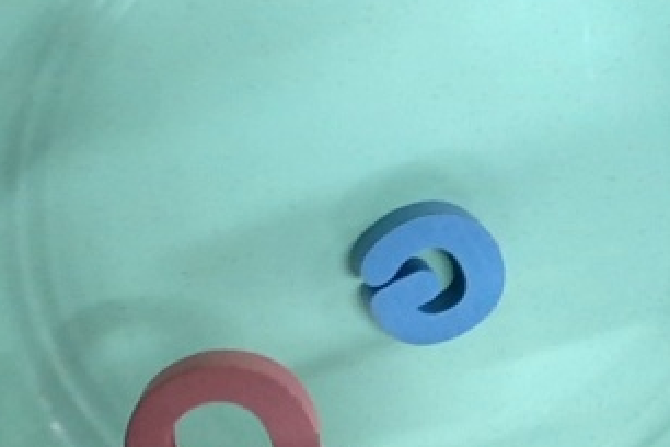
The breadth of the blue round letter near (430, 274) is about 3 centimetres.
